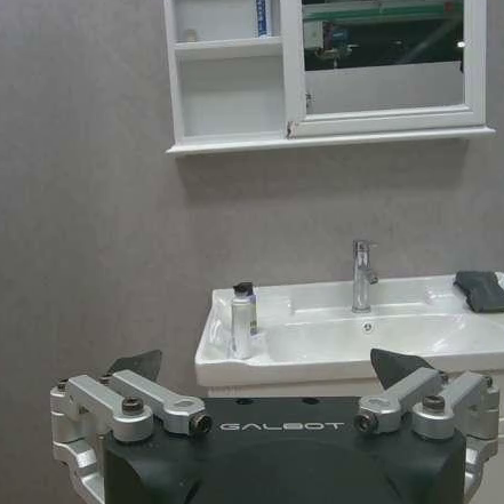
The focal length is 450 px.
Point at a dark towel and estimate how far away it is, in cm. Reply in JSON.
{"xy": [487, 297], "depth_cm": 112.1}
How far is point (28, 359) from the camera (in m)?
1.313
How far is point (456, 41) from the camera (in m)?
1.084
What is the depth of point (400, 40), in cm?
108.9
